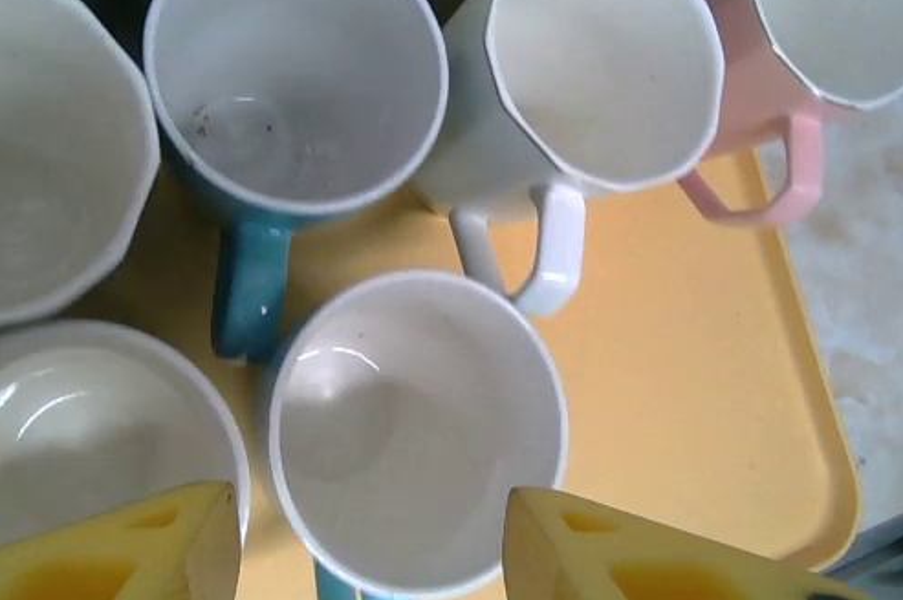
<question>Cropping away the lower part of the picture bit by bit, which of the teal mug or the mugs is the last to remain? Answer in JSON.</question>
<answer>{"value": "the teal mug"}</answer>
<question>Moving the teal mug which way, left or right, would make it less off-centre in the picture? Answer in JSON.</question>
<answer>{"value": "right"}</answer>
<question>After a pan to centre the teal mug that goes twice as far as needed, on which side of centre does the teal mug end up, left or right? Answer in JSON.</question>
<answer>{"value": "right"}</answer>
